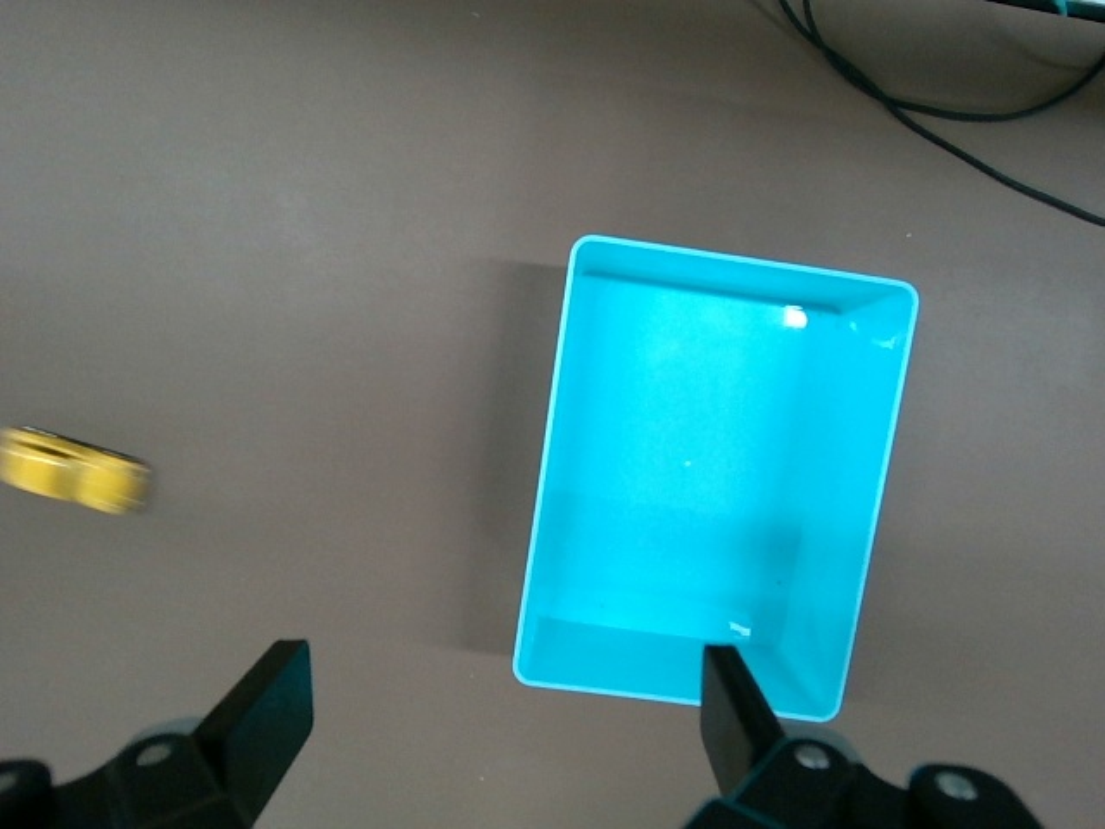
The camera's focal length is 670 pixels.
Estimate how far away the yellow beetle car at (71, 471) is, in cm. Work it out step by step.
Actual span: about 4.8 cm
Opposite edges: (64, 498), (79, 443)
Span in pixels = sqrt((79 - 64)^2 + (498 - 443)^2) = 57 px
Depth = focal length * actual span / span in pixels = 670 * 4.8 / 57 = 56.4 cm
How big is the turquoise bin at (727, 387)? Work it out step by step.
Actual span: about 31.7 cm
Opposite edges: (685, 701), (747, 258)
Span in pixels = sqrt((747 - 685)^2 + (701 - 258)^2) = 447 px
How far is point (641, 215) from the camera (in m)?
0.55
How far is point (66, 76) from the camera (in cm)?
53.4
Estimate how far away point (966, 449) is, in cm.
56.8
